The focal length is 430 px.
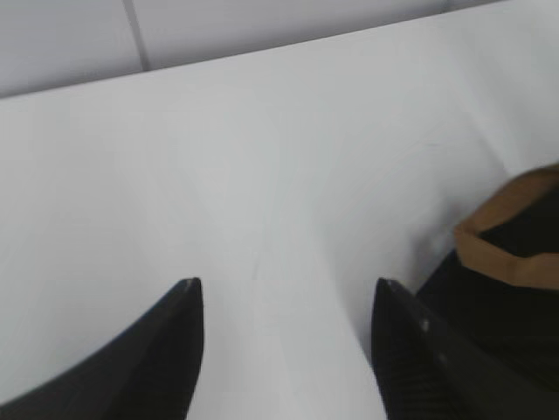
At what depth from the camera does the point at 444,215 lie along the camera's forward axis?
1.400 ft

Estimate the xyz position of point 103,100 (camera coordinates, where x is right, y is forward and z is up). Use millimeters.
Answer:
(-174, 427, 94)

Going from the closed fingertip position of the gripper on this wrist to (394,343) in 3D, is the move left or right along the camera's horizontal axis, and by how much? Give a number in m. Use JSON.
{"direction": "right", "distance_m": 0.024}

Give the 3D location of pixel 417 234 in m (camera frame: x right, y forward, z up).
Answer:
(0.133, 0.415, -0.038)

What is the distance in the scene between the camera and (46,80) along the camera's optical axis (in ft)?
1.45

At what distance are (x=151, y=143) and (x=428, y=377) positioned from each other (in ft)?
1.24

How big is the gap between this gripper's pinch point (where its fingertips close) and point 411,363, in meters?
0.04

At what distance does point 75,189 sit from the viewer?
1.266ft

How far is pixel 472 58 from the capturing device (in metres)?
0.52

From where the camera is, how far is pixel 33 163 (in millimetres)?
390

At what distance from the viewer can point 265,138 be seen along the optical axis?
436 millimetres

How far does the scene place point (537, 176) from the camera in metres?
0.40

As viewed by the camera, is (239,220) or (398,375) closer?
(398,375)

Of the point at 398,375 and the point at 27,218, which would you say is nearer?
the point at 398,375

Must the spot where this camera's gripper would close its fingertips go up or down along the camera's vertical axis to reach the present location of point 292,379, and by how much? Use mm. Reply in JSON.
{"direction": "down", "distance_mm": 112}

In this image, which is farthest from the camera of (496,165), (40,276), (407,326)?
(496,165)

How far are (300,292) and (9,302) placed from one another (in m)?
0.23

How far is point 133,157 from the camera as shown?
40.7 cm

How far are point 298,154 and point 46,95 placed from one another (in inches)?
9.89

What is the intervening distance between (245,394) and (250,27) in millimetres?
371

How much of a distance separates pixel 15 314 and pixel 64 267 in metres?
0.05

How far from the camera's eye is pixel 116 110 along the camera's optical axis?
425 millimetres

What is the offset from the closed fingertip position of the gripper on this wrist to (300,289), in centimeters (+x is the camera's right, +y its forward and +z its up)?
(1.5, 25.8, -4.7)

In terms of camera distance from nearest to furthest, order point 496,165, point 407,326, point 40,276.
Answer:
point 407,326
point 40,276
point 496,165

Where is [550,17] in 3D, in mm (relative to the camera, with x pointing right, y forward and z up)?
(359, 572, 236)

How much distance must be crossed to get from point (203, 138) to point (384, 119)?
19.6 cm

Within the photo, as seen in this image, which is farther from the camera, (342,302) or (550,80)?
(550,80)
